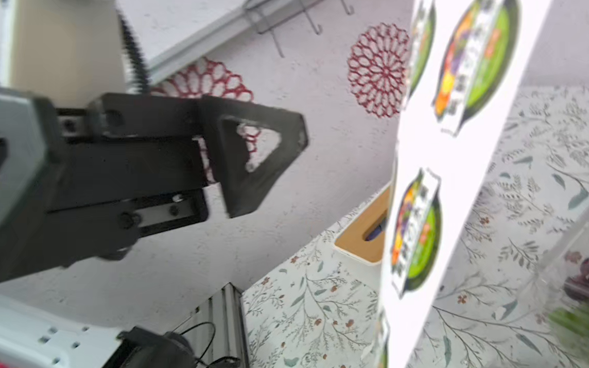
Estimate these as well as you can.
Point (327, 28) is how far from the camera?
The camera is 67.5 cm from point (327, 28).
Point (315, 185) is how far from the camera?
The camera is 74.1 cm from point (315, 185).
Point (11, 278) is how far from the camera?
The camera is 13.3 cm from point (11, 278).
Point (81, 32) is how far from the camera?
The camera is 17.9 cm from point (81, 32).
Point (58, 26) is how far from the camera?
The camera is 17.4 cm from point (58, 26).
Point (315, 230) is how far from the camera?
The camera is 76.3 cm from point (315, 230).
